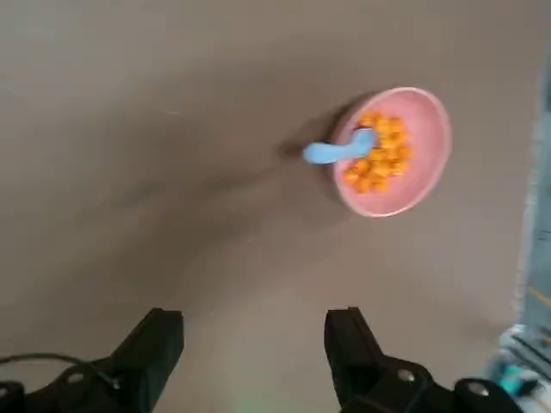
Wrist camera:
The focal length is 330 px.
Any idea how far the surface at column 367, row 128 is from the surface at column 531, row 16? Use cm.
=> 27.1cm
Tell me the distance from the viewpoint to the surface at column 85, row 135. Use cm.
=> 27.5cm
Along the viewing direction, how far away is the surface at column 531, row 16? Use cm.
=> 40.5cm
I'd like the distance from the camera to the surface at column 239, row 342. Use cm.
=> 42.9cm
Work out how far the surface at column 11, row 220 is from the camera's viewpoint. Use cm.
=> 27.8cm
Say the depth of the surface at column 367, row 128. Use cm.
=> 34.7cm
